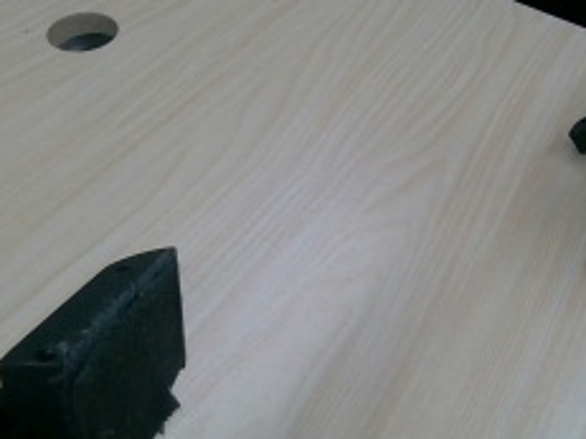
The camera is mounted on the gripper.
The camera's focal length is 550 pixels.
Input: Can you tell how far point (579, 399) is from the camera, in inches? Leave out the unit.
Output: 10.0
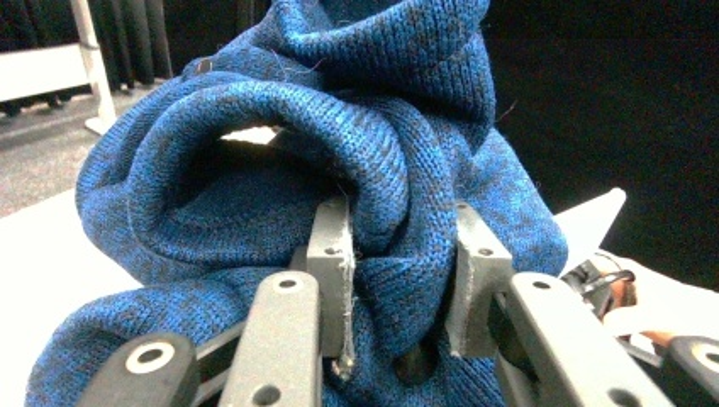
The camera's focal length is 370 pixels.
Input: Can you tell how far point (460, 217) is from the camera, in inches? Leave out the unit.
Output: 3.7
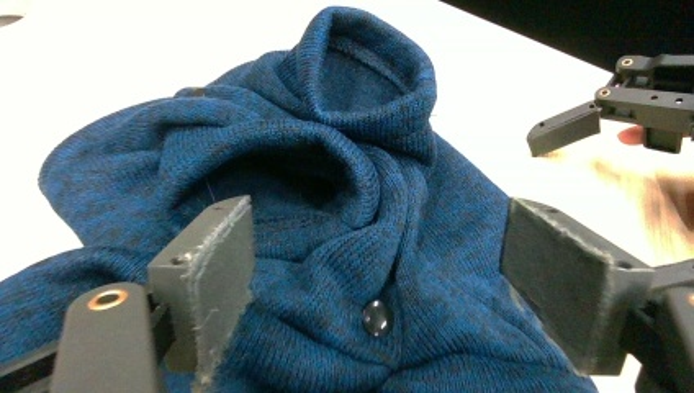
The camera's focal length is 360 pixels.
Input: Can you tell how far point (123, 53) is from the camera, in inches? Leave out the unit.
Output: 8.9
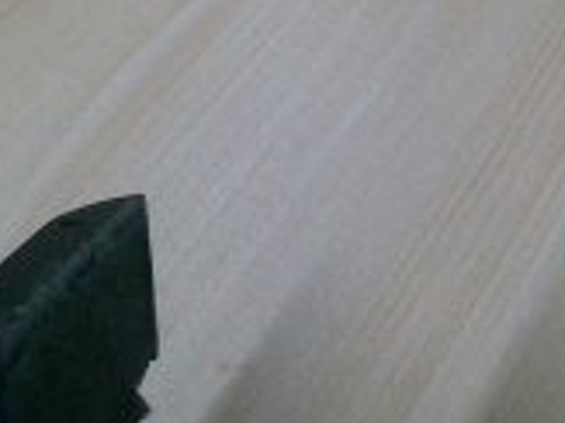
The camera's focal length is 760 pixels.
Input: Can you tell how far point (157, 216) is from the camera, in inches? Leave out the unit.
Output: 5.6
